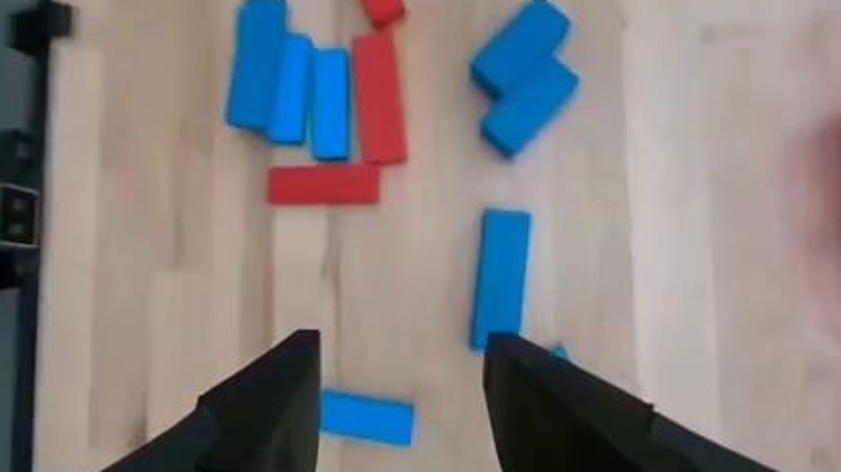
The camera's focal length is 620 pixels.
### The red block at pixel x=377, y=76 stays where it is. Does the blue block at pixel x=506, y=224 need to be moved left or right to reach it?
left

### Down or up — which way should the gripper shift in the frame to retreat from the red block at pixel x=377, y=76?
down

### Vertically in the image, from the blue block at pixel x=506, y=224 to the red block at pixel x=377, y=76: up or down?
up

